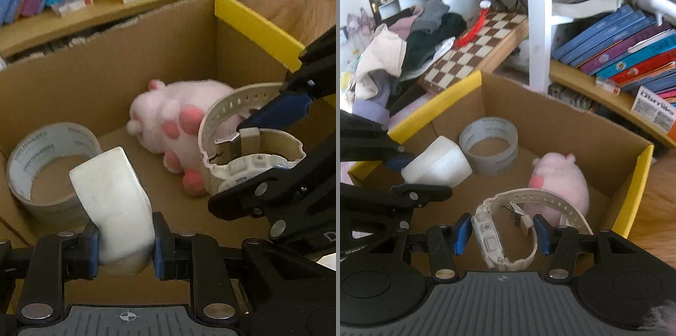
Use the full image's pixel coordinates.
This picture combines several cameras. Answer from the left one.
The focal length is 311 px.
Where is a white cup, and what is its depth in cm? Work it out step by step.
Position in the image: (114, 195)
Edges: (92, 221), (149, 202)
Span in pixels = √((149 − 92)² + (221 − 202)²) = 60 px
True span ≈ 2.5 cm
Distance = focal length × true span / span in pixels = 311 × 2.5 / 60 = 13.0 cm
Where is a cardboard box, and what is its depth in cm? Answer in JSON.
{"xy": [87, 75], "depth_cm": 24.8}
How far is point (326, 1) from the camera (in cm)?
22.9
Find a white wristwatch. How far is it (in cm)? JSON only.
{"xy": [245, 145], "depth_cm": 17.4}
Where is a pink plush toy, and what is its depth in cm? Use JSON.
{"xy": [170, 125], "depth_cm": 22.7}
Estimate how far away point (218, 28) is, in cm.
26.2
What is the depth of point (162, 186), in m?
0.263
